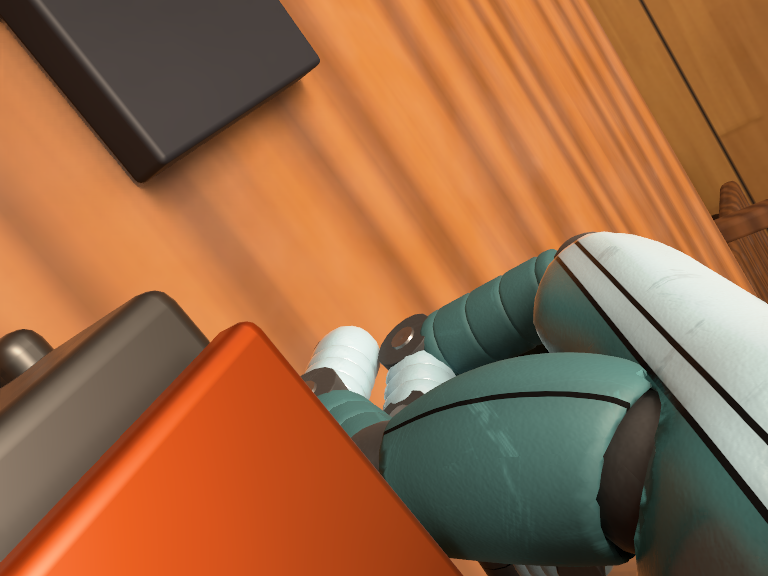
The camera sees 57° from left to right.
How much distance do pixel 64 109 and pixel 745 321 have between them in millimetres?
163

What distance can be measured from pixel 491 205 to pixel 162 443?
289mm

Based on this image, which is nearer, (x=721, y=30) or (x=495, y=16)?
(x=495, y=16)

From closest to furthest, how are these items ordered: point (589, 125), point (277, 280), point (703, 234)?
point (277, 280) < point (589, 125) < point (703, 234)

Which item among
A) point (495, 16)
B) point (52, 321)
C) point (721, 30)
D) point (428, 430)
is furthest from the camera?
point (721, 30)

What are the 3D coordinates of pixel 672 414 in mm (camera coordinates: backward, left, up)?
(-73, -30, -13)

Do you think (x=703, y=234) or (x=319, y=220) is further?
(x=703, y=234)

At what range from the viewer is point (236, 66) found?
0.694 ft

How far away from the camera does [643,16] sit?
2026mm

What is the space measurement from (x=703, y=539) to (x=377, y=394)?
16.8cm

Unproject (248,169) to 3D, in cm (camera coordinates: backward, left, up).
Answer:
(-22.0, 4.2, 3.7)

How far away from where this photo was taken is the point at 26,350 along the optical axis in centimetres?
9.0

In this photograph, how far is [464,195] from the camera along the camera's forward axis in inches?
12.48

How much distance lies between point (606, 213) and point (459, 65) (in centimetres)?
14.6

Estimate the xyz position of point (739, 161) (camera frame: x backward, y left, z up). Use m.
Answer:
(-2.138, -1.067, 0.380)

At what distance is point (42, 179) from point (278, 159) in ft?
0.266

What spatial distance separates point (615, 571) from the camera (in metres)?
0.249

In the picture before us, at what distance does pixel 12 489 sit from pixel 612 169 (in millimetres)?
473

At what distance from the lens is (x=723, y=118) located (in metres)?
2.091

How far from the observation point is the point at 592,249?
0.111 meters

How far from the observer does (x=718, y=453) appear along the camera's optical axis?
0.066 meters

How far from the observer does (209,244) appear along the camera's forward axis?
19.8 cm

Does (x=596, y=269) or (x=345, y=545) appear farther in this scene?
(x=596, y=269)
